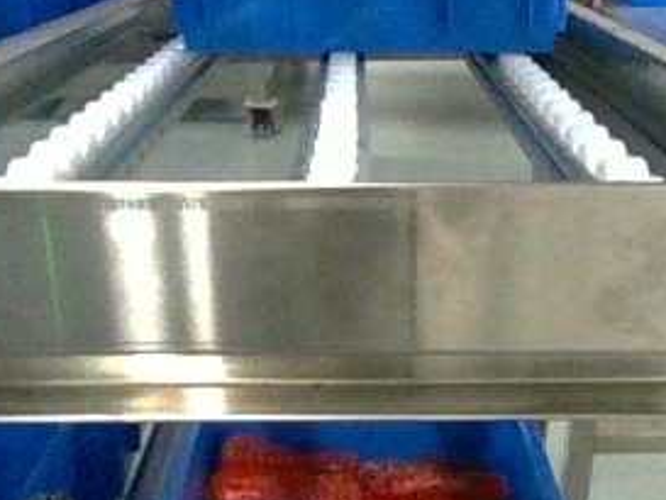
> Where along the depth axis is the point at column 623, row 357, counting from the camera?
~0.378 m
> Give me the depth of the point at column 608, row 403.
~0.386 m
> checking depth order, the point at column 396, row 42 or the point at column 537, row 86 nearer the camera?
the point at column 537, row 86
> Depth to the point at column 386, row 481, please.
~0.961 m
